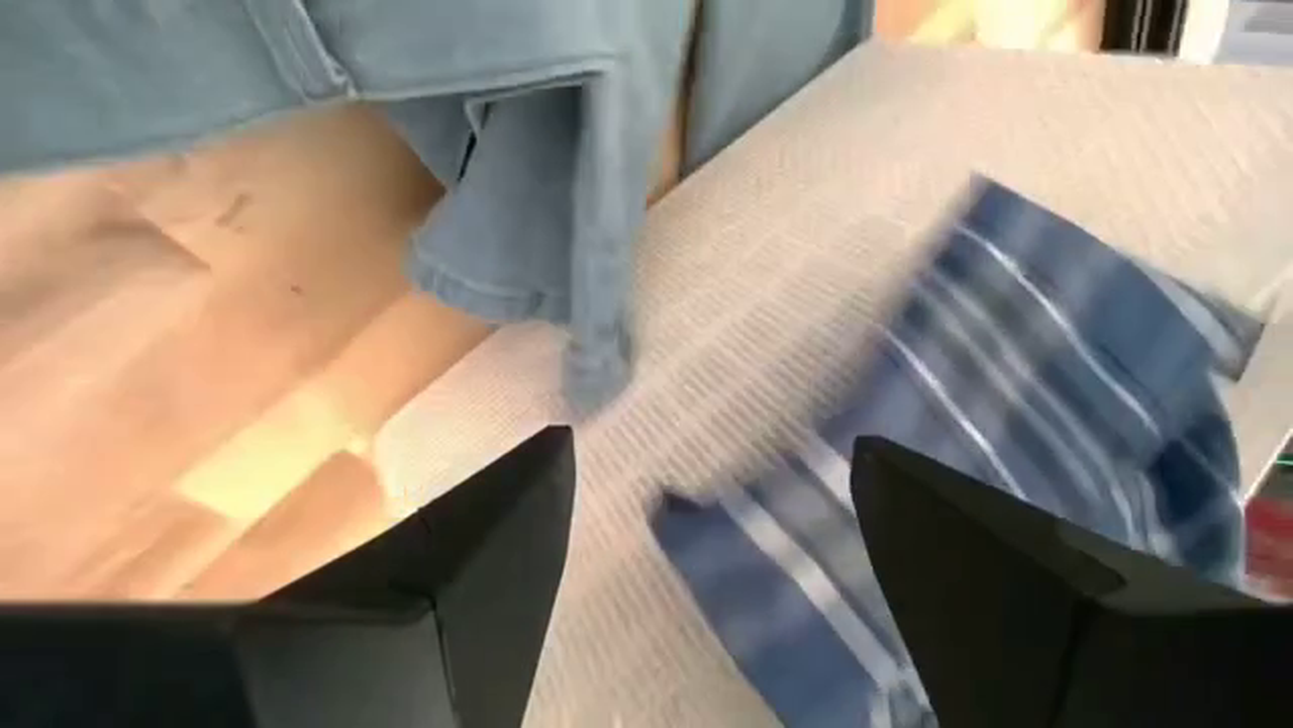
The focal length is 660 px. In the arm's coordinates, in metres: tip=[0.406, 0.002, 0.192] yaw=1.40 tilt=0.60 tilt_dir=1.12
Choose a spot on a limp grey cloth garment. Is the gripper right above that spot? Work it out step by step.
Limp grey cloth garment: pixel (182, 83)
Where the gripper would land: (400, 201)
Error right in the picture ≈ -0.058 m
Error up in the picture ≈ 0.049 m
Picture right, in the arm's axes = (cos(yaw), sin(yaw)) = (cos(1.40), sin(1.40)) = (0.170, 0.985)
Picture up, in the arm's axes = (-sin(yaw), cos(yaw)) = (-0.985, 0.170)
Move = error right × picture right + error up × picture up = -0.058 × (0.170, 0.985) + 0.049 × (-0.985, 0.170) = (-0.058, -0.049) m
Goal = tip + move = (0.406, 0.002) + (-0.058, -0.049) = (0.348, -0.047) m
Distance to move = √((-0.058)² + (-0.049)²) = 0.076 m
Lined up (within 0.02 m)? 0.076 ≥ 0.02, so no
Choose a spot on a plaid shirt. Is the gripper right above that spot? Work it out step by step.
Plaid shirt: pixel (1053, 352)
Where the gripper would land: (400, 201)
Error right in the picture ≈ 0.118 m
Error up in the picture ≈ -0.012 m
Picture right, in the arm's axes = (cos(yaw), sin(yaw)) = (cos(1.40), sin(1.40)) = (0.170, 0.985)
Picture up, in the arm's axes = (-sin(yaw), cos(yaw)) = (-0.985, 0.170)
Move = error right × picture right + error up × picture up = 0.118 × (0.170, 0.985) + (-0.012) × (-0.985, 0.170) = (0.032, 0.114) m
Goal = tip + move = (0.406, 0.002) + (0.032, 0.114) = (0.438, 0.116) m
Distance to move = √(0.032² + 0.114²) = 0.118 m
Lined up (within 0.02 m)? 0.118 ≥ 0.02, so no
